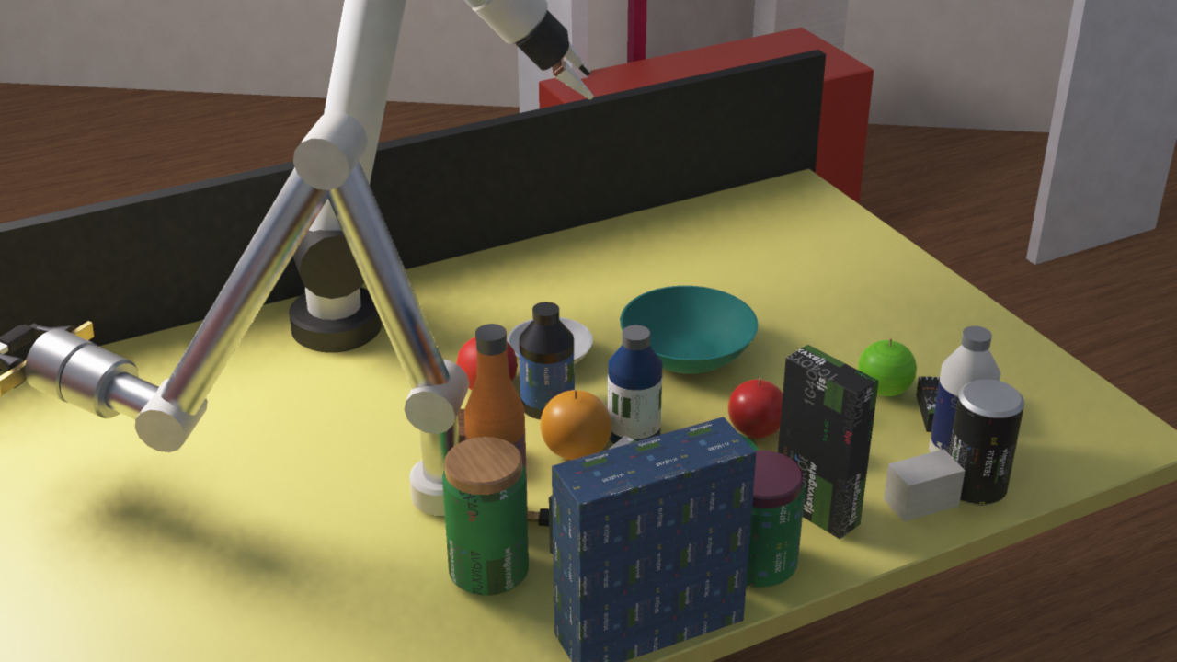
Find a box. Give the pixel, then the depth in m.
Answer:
(828, 435), 1.466 m

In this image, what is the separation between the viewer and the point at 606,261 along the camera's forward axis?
6.518 feet

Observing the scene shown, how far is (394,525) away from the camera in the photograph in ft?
5.035

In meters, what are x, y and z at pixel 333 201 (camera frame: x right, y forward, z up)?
(-0.237, 1.376, 0.120)

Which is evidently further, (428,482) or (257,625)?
(428,482)

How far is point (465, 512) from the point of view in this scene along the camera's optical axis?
1.386 meters

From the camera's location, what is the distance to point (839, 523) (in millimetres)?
1506

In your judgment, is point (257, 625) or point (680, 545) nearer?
point (680, 545)

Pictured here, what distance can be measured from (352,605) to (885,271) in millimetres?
886

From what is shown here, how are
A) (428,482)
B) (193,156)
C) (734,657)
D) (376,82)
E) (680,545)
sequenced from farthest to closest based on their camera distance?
1. (193,156)
2. (734,657)
3. (376,82)
4. (428,482)
5. (680,545)

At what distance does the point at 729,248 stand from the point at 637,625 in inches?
30.59

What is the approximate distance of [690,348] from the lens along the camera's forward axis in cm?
180.4

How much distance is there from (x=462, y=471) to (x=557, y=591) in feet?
0.466

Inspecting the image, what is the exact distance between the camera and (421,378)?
4.811ft

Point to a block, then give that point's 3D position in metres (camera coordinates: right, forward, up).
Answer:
(923, 485), at (0.344, 1.521, -0.158)

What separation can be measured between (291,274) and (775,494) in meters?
0.780

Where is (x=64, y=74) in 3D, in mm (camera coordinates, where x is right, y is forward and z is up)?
(-1647, 4659, 806)

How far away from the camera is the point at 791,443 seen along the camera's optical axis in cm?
151.2

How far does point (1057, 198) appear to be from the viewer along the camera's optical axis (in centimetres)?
364.5
